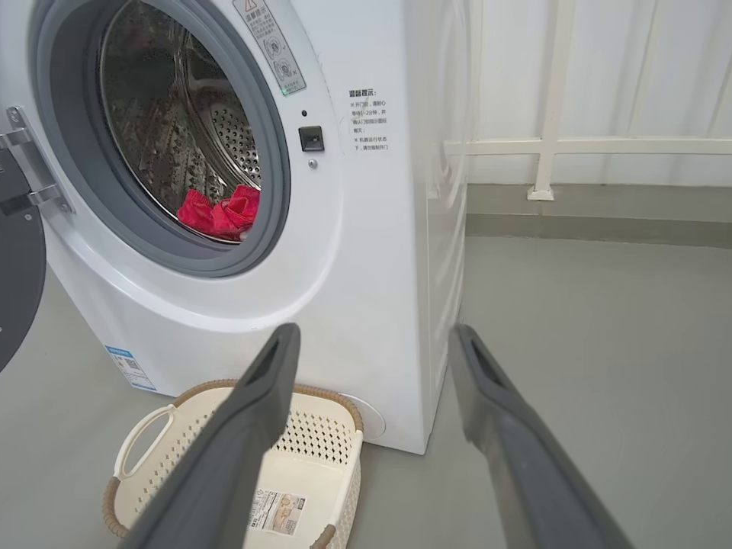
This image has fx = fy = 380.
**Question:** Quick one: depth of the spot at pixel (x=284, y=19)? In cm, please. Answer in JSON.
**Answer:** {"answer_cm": 29.9}

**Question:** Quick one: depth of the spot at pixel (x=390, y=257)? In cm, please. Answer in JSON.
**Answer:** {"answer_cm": 37.0}

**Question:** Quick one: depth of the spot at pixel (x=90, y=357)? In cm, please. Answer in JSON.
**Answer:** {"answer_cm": 88.0}

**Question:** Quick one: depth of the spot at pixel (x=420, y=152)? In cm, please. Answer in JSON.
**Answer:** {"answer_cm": 33.7}

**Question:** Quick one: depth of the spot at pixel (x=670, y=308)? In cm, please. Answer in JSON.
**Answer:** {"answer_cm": 75.6}

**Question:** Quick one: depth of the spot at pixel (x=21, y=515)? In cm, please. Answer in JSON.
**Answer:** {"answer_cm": 55.4}

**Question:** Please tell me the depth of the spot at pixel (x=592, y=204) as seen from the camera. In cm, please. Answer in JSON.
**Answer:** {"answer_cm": 104.5}

